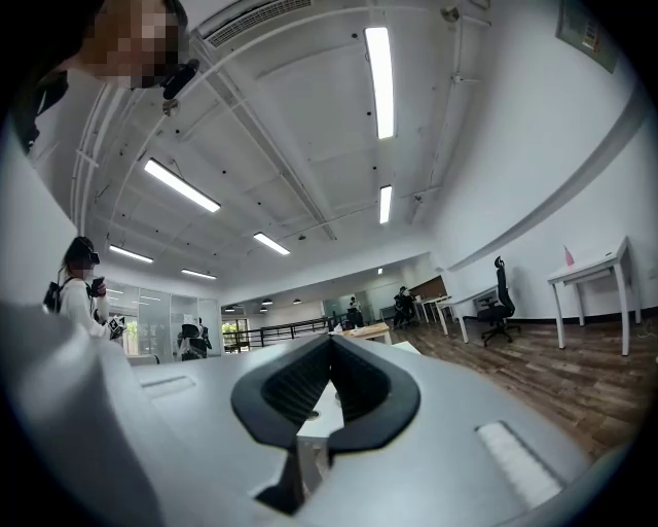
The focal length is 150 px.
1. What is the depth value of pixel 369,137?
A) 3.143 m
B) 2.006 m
B
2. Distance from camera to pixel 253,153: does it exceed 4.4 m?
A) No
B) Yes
A
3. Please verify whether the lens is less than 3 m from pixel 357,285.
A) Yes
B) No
B
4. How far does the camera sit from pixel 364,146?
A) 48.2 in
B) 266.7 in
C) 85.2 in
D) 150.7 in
C
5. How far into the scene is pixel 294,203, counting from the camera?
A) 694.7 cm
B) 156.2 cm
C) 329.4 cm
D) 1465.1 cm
C
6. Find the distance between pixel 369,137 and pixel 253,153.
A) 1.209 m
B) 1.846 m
B
